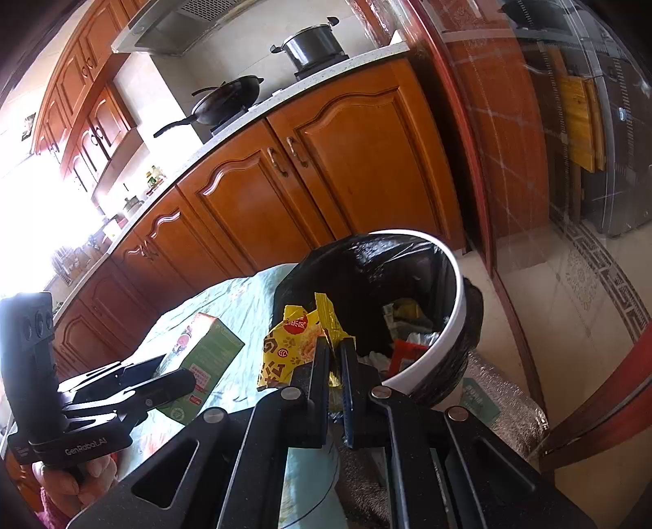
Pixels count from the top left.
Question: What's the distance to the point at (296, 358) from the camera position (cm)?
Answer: 12.4 cm from the camera.

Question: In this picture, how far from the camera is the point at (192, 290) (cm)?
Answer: Looks like 119.7 cm.

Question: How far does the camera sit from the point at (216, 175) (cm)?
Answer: Roughly 75.8 cm.

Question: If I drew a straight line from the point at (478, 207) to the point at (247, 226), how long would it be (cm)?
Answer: About 80.8 cm, straight-line.

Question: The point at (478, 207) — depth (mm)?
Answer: 657 mm, roughly.

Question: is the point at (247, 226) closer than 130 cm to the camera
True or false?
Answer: true

